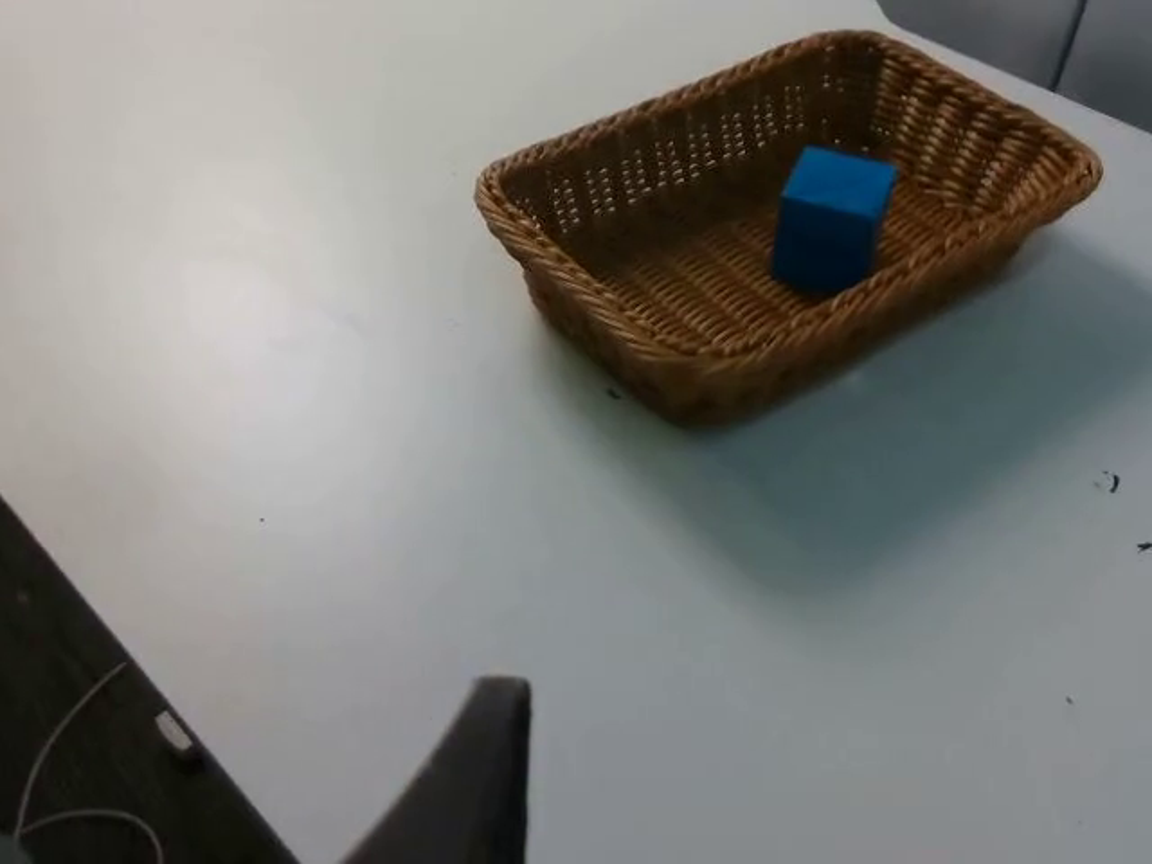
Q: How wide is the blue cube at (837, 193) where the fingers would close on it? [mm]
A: Roughly 48 mm.
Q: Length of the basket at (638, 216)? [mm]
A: 272 mm.
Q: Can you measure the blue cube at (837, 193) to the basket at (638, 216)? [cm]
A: Estimated: 12 cm.
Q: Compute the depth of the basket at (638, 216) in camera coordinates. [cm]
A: The camera is 60 cm from the basket at (638, 216).
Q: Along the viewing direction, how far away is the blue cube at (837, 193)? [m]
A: Roughly 0.53 m from the viewpoint.
